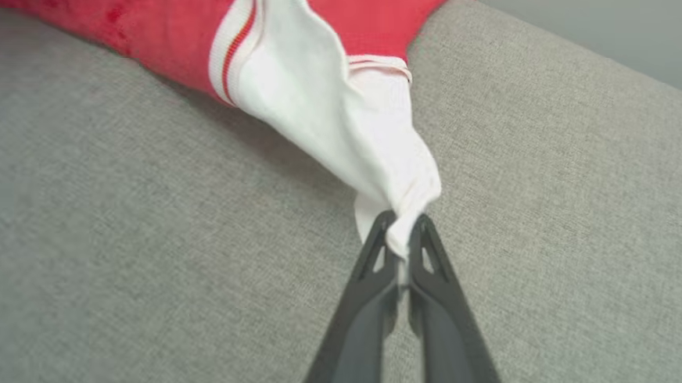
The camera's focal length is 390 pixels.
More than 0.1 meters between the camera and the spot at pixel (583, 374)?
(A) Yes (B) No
A

